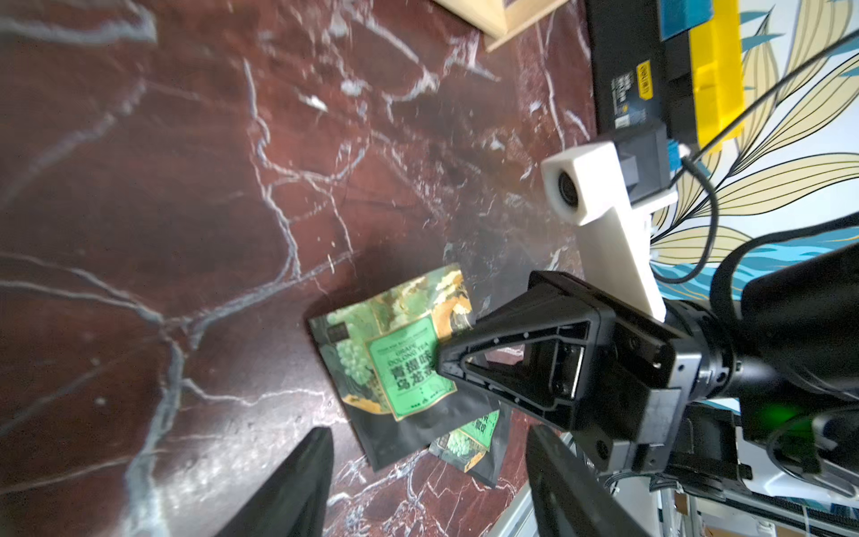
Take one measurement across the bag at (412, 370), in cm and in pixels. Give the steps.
Actual size ≈ 8.3 cm
Edge pixels: (382, 293), (439, 436)
Size in pixels = √((439 − 382)² + (436 − 293)²) = 154 px
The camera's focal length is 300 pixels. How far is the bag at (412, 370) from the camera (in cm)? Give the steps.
Distance = focal length × actual size / size in pixels = 300 × 8.3 / 154 = 16.2 cm
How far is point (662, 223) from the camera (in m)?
0.623
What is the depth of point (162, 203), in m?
0.112
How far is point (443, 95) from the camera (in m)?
0.234
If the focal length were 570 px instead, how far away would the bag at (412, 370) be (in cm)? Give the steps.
Distance = focal length × actual size / size in pixels = 570 × 8.3 / 154 = 30.7 cm
